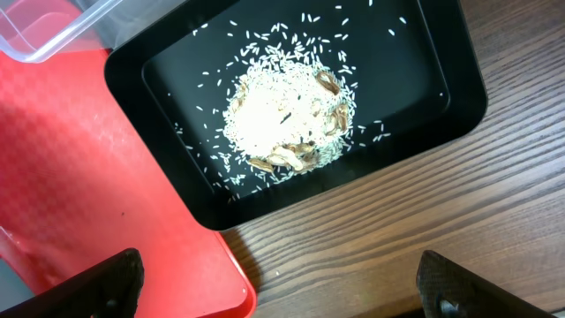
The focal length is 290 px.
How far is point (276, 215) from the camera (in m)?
0.316
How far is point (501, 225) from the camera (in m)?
0.288
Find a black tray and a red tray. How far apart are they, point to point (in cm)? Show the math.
Black tray: at (420, 92), depth ≈ 25.0 cm
Red tray: at (91, 203), depth ≈ 33.9 cm
Difference in the image plane ≈ 36.6 cm
Depth difference = 33.9 - 25.0 = 8.9 cm
Straight-line distance = √(difference in the image plane² + depth difference²) = √(36.6² + 8.9²) = 37.7 cm
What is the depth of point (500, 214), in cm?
28.4
